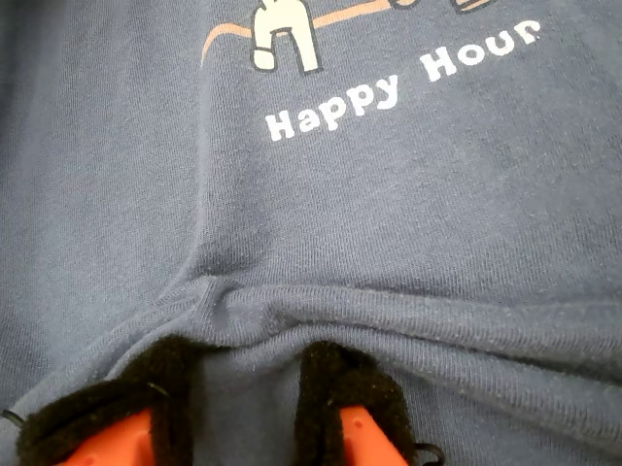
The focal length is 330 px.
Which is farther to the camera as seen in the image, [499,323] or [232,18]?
[232,18]

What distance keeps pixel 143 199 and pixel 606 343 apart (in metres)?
0.127

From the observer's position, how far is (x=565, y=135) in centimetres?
8.2

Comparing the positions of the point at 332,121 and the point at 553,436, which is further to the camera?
the point at 332,121

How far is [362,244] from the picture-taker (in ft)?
0.290

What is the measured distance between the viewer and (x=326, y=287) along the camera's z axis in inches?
3.43

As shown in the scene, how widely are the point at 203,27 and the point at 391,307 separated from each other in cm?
11.3

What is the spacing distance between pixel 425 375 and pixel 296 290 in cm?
3.7

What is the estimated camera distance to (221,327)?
0.090 m

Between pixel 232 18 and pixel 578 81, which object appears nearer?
pixel 578 81

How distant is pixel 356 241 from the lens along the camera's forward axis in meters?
0.089

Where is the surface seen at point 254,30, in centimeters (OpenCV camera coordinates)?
(-1.0, -6.9, 11.3)

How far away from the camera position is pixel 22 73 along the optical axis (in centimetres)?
13.7

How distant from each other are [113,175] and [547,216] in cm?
12.7

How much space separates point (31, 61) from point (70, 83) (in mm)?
28

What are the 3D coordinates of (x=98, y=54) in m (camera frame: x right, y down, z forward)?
(-0.072, -0.069, 0.129)

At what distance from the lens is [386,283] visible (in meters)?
0.085

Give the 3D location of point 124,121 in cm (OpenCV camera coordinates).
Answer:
(-5.7, -3.9, 11.8)

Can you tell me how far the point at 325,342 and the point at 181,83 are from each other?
0.324 ft

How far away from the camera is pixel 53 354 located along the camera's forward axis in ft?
0.343

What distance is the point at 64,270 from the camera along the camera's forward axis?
0.109 metres
